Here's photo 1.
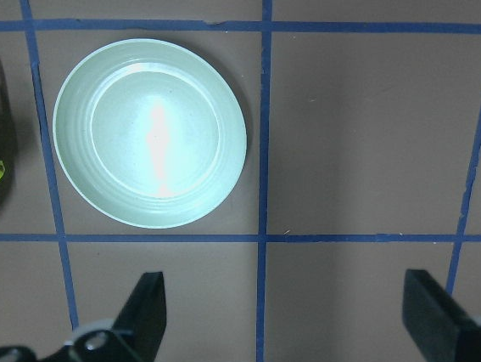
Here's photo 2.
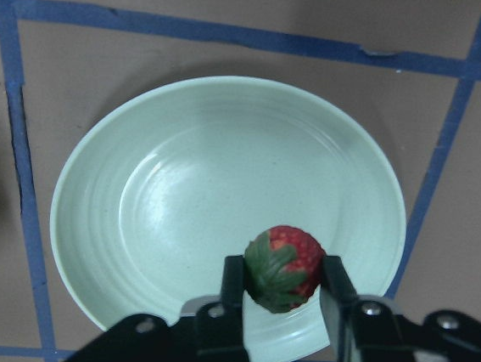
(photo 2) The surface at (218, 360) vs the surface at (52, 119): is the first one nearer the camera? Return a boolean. True
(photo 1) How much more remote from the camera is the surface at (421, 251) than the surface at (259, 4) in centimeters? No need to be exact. About 8cm
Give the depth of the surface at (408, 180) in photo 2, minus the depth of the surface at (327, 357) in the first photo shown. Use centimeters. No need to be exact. -29cm
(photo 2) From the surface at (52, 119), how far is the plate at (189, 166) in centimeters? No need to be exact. About 8cm
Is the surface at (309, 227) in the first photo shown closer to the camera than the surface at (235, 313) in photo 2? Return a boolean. False
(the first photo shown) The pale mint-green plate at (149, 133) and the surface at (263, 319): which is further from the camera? The surface at (263, 319)
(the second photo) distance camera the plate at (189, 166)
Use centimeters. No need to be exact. About 22cm
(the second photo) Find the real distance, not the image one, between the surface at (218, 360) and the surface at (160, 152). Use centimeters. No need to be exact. About 15cm
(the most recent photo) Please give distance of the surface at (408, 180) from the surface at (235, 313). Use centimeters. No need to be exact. About 17cm
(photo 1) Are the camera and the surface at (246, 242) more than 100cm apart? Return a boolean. False
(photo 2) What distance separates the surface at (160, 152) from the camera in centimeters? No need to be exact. About 21cm
